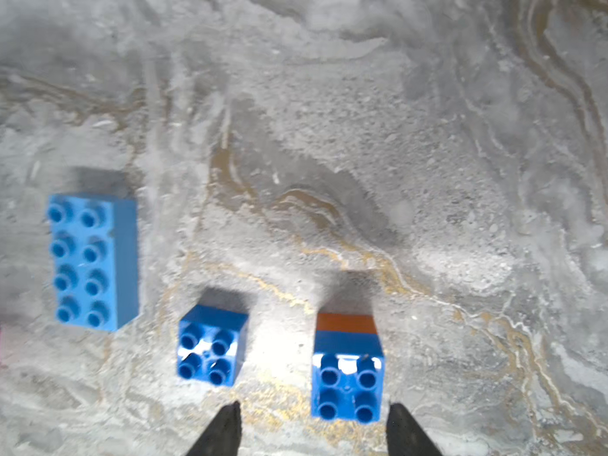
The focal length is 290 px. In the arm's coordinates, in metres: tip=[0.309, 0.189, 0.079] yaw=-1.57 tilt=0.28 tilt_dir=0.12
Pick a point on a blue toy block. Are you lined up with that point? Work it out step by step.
Blue toy block: pixel (347, 384)
Going straight down, the gripper lands at: (319, 369)
Error right in the picture ≈ 0.012 m
Error up in the picture ≈ -0.008 m
Picture right, in the arm's axes = (cos(yaw), sin(yaw)) = (cos(-1.57), sin(-1.57)) = (0.001, -1.000)
Picture up, in the arm's axes = (-sin(yaw), cos(yaw)) = (1.000, 0.001)
Move = error right × picture right + error up × picture up = 0.012 × (0.001, -1.000) + (-0.008) × (1.000, 0.001) = (-0.008, -0.012) m
New position = tip + move = (0.309, 0.189) + (-0.008, -0.012) = (0.301, 0.177) m
Distance to move = √((-0.008)² + (-0.012)²) = 0.014 m
Lined up (within 0.02 m)? 0.014 < 0.02, so yes
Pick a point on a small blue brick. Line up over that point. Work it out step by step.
Small blue brick: pixel (211, 346)
Going straight down, the gripper lands at: (319, 369)
Error right in the picture ≈ -0.055 m
Error up in the picture ≈ -0.002 m
Picture right, in the arm's axes = (cos(yaw), sin(yaw)) = (cos(-1.57), sin(-1.57)) = (0.001, -1.000)
Picture up, in the arm's axes = (-sin(yaw), cos(yaw)) = (1.000, 0.001)
Move = error right × picture right + error up × picture up = -0.055 × (0.001, -1.000) + (-0.002) × (1.000, 0.001) = (-0.002, 0.055) m
New position = tip + move = (0.309, 0.189) + (-0.002, 0.055) = (0.307, 0.244) m
Distance to move = √((-0.002)² + 0.055²) = 0.055 m
Lined up before the move (within 0.02 m)? 0.055 ≥ 0.02, so no
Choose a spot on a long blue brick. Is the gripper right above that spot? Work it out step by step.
Long blue brick: pixel (92, 263)
Going straight down, the gripper lands at: (319, 369)
Error right in the picture ≈ -0.111 m
Error up in the picture ≈ 0.037 m
Picture right, in the arm's axes = (cos(yaw), sin(yaw)) = (cos(-1.57), sin(-1.57)) = (0.001, -1.000)
Picture up, in the arm's axes = (-sin(yaw), cos(yaw)) = (1.000, 0.001)
Move = error right × picture right + error up × picture up = -0.111 × (0.001, -1.000) + 0.037 × (1.000, 0.001) = (0.037, 0.111) m
New position = tip + move = (0.309, 0.189) + (0.037, 0.111) = (0.346, 0.300) m
Distance to move = √(0.037² + 0.111²) = 0.117 m
Lined up (within 0.02 m)? 0.117 ≥ 0.02, so no
